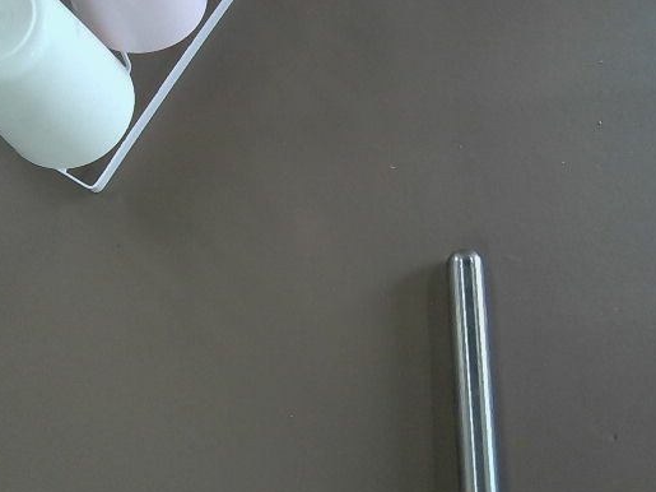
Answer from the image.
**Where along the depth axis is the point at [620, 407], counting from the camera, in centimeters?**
41.9 cm.

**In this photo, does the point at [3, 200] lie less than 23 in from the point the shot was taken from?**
Yes.

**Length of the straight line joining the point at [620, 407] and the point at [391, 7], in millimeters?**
324 mm.

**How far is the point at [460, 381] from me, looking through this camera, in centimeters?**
39.4 cm.

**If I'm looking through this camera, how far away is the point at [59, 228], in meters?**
0.393 m.

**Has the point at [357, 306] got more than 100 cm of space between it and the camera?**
No.

